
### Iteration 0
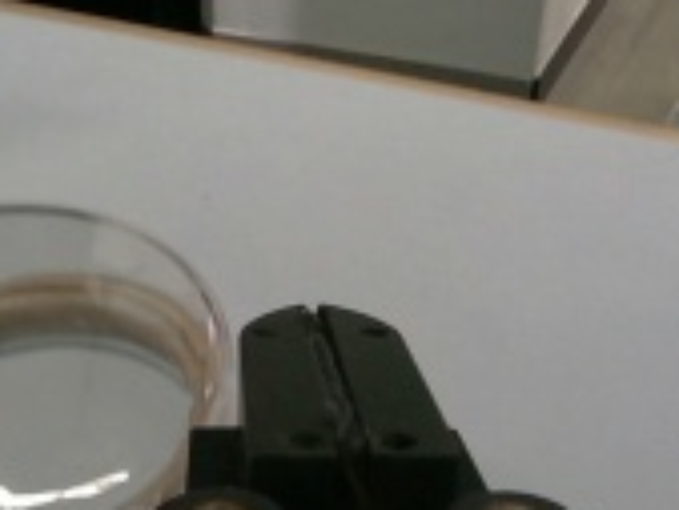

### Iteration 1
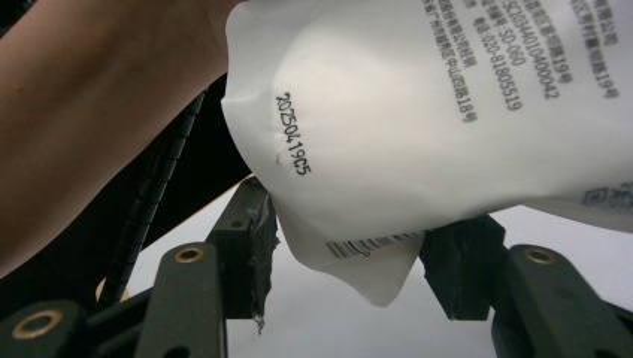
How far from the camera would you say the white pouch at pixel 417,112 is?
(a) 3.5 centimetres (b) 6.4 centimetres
(b) 6.4 centimetres
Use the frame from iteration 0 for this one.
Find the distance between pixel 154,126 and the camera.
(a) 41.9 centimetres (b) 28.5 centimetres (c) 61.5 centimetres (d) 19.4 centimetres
(a) 41.9 centimetres
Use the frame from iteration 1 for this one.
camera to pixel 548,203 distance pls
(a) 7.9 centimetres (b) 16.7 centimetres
(a) 7.9 centimetres
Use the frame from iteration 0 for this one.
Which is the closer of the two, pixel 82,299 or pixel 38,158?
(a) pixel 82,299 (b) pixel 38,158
(a) pixel 82,299
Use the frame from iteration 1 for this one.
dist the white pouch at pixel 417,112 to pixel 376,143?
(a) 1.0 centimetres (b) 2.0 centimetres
(a) 1.0 centimetres
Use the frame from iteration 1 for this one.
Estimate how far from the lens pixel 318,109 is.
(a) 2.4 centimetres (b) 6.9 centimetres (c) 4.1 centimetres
(b) 6.9 centimetres
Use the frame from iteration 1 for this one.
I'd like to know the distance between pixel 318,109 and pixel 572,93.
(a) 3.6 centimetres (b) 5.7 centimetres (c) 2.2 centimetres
(b) 5.7 centimetres
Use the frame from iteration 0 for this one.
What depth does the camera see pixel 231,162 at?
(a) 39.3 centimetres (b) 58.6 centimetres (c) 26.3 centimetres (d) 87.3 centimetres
(a) 39.3 centimetres
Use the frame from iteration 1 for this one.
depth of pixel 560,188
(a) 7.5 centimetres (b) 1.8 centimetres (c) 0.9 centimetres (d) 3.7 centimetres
(a) 7.5 centimetres
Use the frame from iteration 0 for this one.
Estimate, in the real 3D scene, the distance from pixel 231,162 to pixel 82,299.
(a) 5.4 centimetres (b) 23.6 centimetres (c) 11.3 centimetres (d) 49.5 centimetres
(b) 23.6 centimetres
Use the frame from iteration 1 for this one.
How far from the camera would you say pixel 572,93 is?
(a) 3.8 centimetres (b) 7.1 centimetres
(b) 7.1 centimetres
